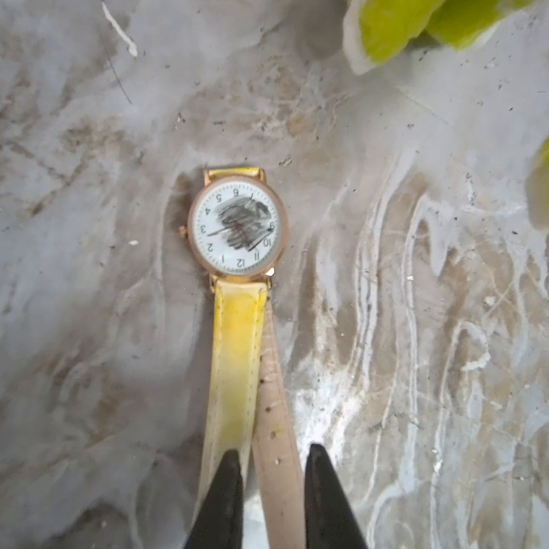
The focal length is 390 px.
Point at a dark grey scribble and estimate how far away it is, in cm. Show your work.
Position in the image: (245, 215)
Edge pixels: (238, 197), (254, 245)
Size in the image = √((254 − 238)² + (245 − 197)²) = 51 px
Real size ≈ 1.5 cm
Depth = focal length × real size / size in the image = 390 × 1.5 / 51 = 11.5 cm
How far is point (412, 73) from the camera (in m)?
0.160
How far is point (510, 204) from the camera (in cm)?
16.9
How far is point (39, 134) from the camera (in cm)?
11.4
